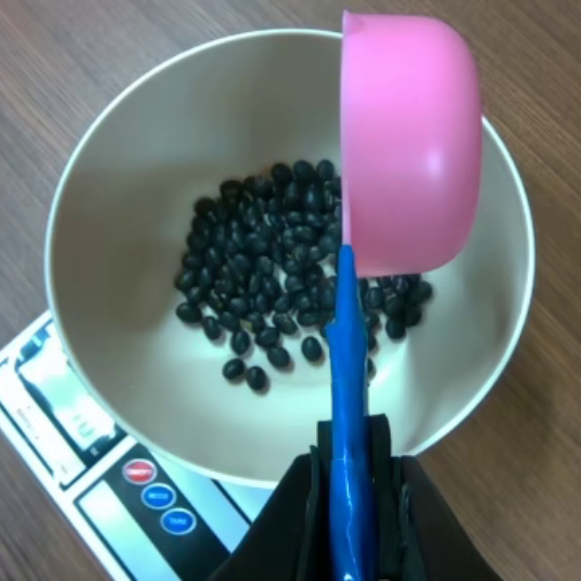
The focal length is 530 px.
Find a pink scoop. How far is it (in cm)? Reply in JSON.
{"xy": [409, 81], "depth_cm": 12.2}
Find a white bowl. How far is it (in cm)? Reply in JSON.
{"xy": [229, 110], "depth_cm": 22.3}
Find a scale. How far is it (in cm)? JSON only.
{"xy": [162, 518], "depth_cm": 23.1}
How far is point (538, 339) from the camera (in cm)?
28.0
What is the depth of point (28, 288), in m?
0.275
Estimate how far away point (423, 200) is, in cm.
12.6
